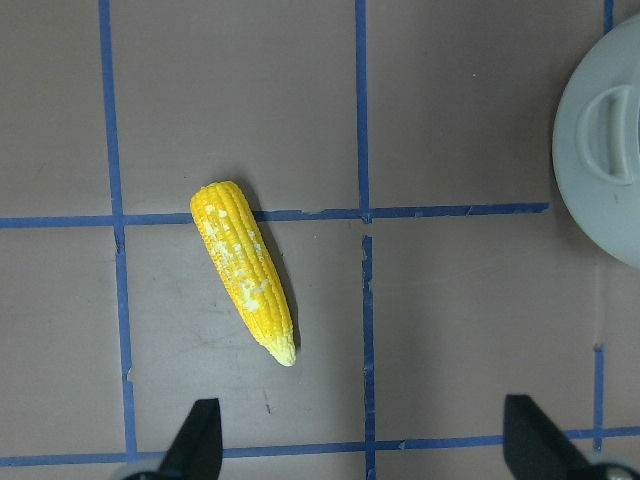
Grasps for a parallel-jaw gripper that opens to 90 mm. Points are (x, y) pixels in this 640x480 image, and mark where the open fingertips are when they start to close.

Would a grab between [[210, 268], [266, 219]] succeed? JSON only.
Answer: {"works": true}

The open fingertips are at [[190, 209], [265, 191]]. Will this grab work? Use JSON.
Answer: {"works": false, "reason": "off_balance"}

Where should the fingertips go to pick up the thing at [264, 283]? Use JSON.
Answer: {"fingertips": [[219, 291], [286, 263]]}

